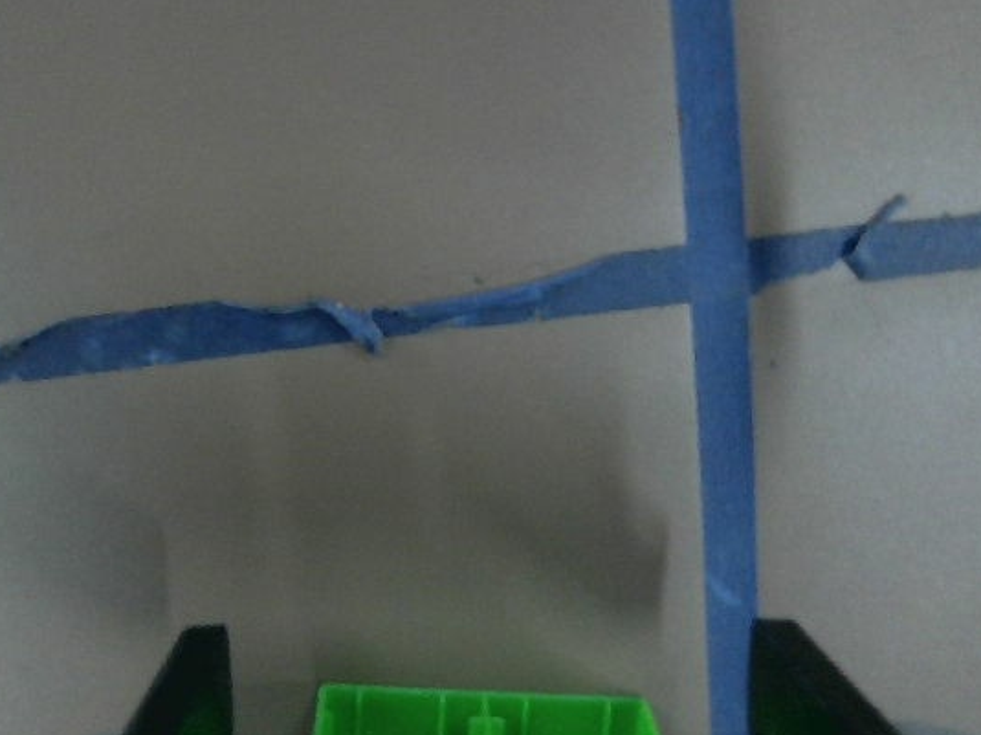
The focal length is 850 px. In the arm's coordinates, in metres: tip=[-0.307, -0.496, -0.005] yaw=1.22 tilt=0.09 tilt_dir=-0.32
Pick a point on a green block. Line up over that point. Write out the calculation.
Green block: pixel (374, 730)
Spot straight below the gripper: (485, 642)
Offset right in the picture ≈ -0.020 m
Offset up in the picture ≈ -0.014 m
Picture right, in the arm's axes = (cos(yaw), sin(yaw)) = (cos(1.22), sin(1.22)) = (0.344, 0.939)
Picture up, in the arm's axes = (-sin(yaw), cos(yaw)) = (-0.939, 0.344)
Move = offset right · picture right + offset up · picture up = -0.020 · (0.344, 0.939) + (-0.014) · (-0.939, 0.344) = (0.006, -0.024) m
Goal = tip + move = (-0.307, -0.496) + (0.006, -0.024) = (-0.301, -0.520) m
Distance to move = √(0.006² + (-0.024)²) = 0.025 m
Already lined up (within 0.02 m)? 0.025 ≥ 0.02, so no
